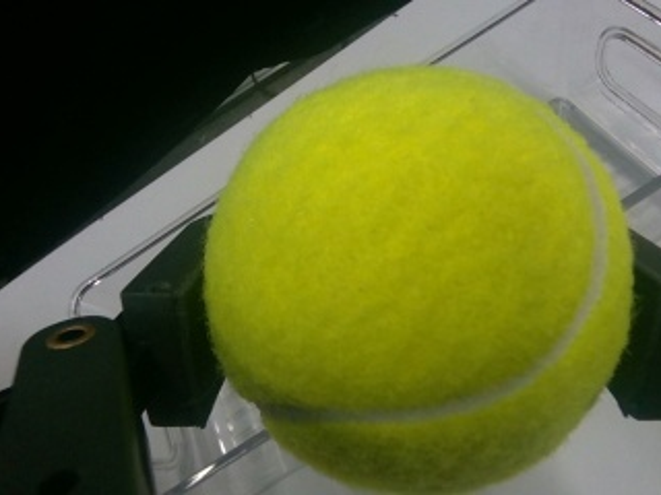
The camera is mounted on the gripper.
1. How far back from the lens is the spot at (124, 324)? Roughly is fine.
Approximately 8 centimetres.
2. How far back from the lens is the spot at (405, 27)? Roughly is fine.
Approximately 31 centimetres.
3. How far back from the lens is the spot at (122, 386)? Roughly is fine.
Approximately 6 centimetres.
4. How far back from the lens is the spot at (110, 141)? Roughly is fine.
Approximately 109 centimetres.
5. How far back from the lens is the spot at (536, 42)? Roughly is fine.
Approximately 24 centimetres.
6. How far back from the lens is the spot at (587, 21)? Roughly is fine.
Approximately 22 centimetres.
